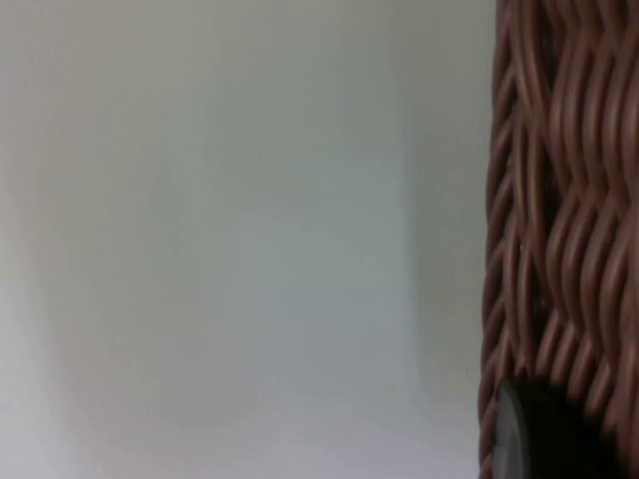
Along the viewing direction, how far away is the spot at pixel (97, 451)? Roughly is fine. 24 centimeters
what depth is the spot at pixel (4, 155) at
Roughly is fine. 22 centimeters
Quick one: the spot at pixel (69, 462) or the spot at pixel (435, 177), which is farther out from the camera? the spot at pixel (435, 177)
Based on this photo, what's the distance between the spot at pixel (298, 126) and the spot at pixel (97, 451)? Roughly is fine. 15 centimeters
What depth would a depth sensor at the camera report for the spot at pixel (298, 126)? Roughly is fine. 25 centimeters
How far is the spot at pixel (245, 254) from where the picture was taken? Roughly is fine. 25 centimeters
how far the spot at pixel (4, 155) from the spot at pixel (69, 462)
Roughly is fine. 12 centimeters
